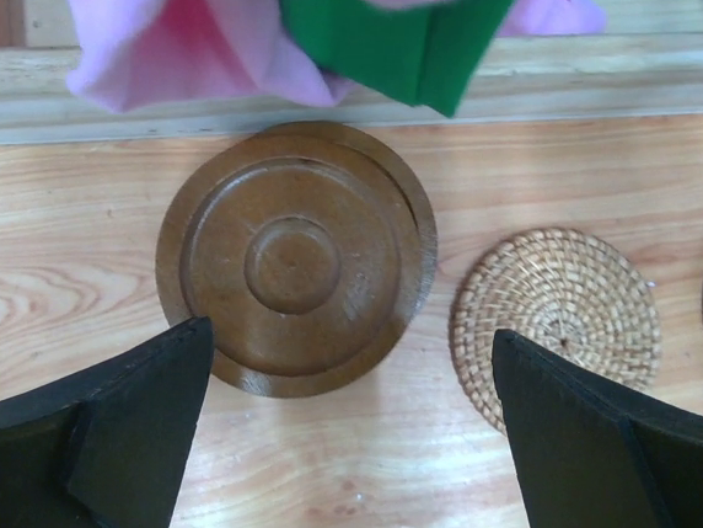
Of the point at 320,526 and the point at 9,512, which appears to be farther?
the point at 320,526

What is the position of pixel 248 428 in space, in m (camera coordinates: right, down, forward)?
(-0.046, 0.073, 0.212)

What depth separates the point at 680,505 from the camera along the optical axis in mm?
62

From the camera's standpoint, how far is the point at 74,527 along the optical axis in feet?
0.255

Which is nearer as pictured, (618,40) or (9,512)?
(9,512)

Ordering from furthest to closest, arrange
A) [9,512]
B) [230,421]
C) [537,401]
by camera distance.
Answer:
[230,421] → [537,401] → [9,512]

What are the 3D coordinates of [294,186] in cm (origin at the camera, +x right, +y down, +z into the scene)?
(-2.4, -3.2, 20.3)

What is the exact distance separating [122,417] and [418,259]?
14.0 cm

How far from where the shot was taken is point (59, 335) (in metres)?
0.206

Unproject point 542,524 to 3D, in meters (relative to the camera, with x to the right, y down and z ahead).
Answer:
(0.043, 0.059, 0.106)

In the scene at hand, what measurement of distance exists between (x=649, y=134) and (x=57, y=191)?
0.963 ft

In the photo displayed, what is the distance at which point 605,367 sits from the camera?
0.232 meters

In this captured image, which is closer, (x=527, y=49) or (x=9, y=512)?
(x=9, y=512)

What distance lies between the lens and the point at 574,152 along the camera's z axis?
246 mm

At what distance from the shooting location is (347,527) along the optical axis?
0.213 meters

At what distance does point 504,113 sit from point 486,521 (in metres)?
0.194

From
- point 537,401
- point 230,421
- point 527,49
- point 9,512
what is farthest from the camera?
point 230,421

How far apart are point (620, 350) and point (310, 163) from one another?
0.574 feet

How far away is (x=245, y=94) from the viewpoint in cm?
14.3

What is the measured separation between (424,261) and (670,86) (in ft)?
0.451

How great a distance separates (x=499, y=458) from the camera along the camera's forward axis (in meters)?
0.225

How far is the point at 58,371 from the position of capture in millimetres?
204

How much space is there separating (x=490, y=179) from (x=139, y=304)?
0.176m
